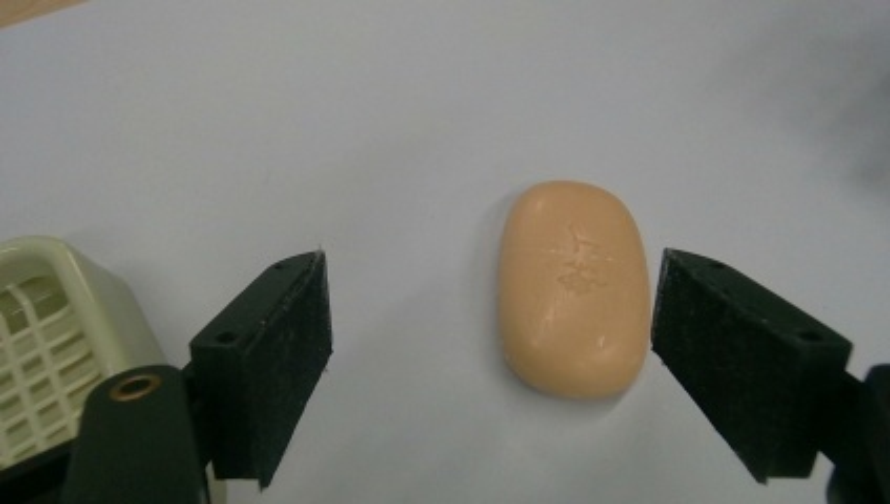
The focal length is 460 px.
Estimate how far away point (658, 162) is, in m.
0.23
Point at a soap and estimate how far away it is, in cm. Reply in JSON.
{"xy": [574, 278], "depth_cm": 16.3}
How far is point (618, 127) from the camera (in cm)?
23.9
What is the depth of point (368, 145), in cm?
22.6
